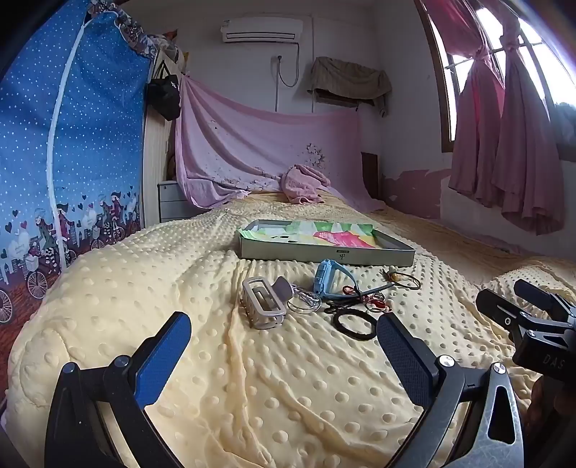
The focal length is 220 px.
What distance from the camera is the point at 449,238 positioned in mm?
918

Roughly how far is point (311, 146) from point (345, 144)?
33.2 cm

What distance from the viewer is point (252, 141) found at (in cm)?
172.9

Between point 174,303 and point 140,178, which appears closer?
point 174,303

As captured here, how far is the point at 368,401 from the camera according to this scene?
13.9cm

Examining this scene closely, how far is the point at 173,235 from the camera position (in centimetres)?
43.6

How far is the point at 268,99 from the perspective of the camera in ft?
5.625

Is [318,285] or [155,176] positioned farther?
[155,176]

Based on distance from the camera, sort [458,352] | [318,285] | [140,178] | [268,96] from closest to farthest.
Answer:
[458,352] → [318,285] → [140,178] → [268,96]

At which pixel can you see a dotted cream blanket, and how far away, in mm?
(143,288), 167 mm

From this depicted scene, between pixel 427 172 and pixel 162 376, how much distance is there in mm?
1758

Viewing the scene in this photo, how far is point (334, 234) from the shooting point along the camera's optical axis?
606mm

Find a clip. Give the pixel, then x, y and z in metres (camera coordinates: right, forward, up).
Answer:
(262, 302), at (-0.025, 0.251, -0.060)

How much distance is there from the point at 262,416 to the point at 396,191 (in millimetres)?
2007

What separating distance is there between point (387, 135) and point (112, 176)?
2.189m

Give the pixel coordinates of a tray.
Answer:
(324, 253)

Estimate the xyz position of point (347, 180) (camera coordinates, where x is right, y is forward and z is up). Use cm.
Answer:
(57.4, 189.5, 64.0)

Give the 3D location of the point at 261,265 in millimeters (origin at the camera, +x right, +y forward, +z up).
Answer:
(-39, 370, -25)

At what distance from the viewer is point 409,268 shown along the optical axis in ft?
1.292

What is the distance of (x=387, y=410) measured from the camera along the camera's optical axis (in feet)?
0.418
